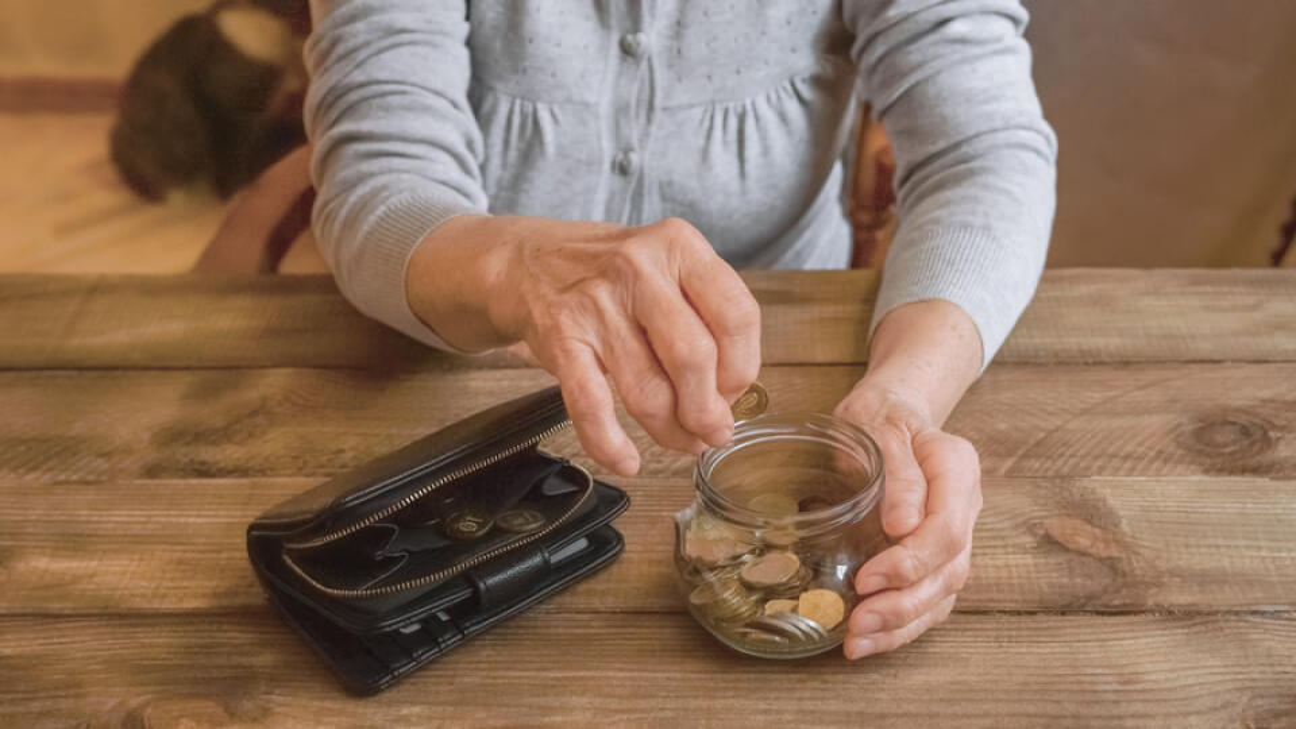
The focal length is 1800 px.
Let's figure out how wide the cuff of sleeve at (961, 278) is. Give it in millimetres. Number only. 88
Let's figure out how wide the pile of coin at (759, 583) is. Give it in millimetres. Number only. 82
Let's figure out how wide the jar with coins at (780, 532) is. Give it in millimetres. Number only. 113
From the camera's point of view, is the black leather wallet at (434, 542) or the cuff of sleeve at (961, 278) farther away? cuff of sleeve
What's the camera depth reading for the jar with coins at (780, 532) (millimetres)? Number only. 814
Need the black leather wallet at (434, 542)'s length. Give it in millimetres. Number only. 158
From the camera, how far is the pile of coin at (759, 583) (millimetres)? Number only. 817
